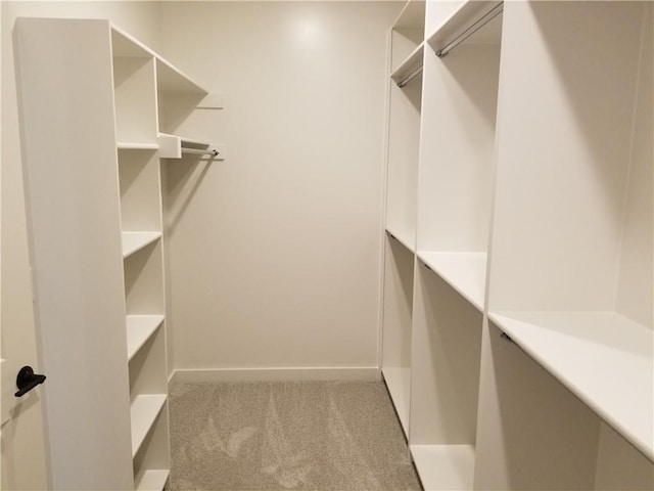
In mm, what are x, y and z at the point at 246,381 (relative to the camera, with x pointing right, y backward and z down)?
(-546, -3211, 922)

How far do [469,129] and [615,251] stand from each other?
94 centimetres

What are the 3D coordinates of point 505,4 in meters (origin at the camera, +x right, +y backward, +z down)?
(0.48, -1.26, -0.64)

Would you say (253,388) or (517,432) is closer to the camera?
(517,432)

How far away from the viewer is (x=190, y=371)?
3186 millimetres

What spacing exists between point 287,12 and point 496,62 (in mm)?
1389

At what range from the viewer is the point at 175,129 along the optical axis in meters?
2.94

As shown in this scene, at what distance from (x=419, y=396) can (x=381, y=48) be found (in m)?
2.05

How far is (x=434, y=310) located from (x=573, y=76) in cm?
123

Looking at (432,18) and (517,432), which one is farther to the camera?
(432,18)

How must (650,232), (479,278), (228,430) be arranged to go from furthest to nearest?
(228,430), (479,278), (650,232)

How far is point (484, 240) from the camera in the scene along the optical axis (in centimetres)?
216

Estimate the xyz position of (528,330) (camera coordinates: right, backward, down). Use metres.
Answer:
(0.53, -1.23, 0.22)

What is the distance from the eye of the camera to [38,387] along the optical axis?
1.49m

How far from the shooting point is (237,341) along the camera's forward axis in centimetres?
319

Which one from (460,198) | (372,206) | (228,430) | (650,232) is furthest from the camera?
(372,206)

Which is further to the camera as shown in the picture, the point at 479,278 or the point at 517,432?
the point at 479,278

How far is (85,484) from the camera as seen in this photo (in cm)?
166

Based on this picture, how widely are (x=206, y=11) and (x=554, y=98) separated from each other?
2.29 metres

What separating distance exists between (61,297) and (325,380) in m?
2.04

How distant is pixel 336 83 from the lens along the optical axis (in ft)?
9.66

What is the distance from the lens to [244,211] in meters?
3.05

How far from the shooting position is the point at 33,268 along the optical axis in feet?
4.92
